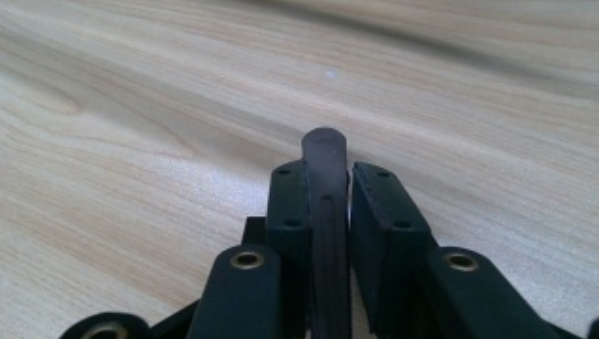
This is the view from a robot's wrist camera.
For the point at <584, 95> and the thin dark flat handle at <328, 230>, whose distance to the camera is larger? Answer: point at <584, 95>
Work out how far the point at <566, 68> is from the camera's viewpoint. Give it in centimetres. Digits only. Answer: 13.9
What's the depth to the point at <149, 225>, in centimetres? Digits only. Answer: 11.6
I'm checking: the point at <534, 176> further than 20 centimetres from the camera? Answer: no
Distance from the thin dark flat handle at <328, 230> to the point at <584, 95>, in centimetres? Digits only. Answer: 10.2
